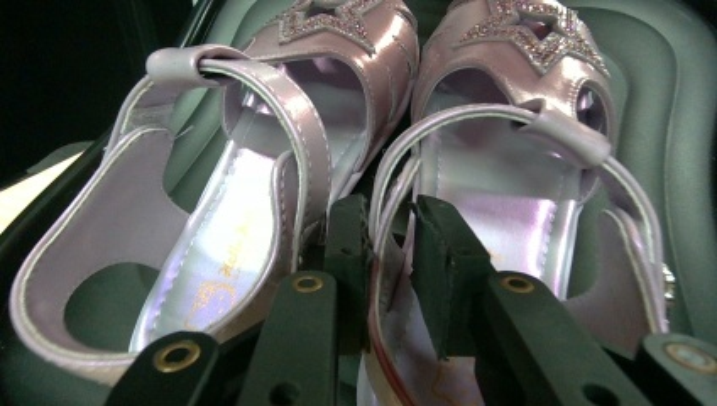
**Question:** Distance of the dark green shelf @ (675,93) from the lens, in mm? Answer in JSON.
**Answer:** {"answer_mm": 158}

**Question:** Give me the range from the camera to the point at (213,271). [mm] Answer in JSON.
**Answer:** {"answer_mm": 110}

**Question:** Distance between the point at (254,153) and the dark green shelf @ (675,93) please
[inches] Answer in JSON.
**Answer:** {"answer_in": 7.1}

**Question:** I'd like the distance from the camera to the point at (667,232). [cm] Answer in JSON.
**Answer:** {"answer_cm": 12.9}

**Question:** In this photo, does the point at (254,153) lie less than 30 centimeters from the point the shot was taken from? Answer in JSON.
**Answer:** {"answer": true}

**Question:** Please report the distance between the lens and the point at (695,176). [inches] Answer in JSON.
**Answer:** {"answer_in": 5.4}

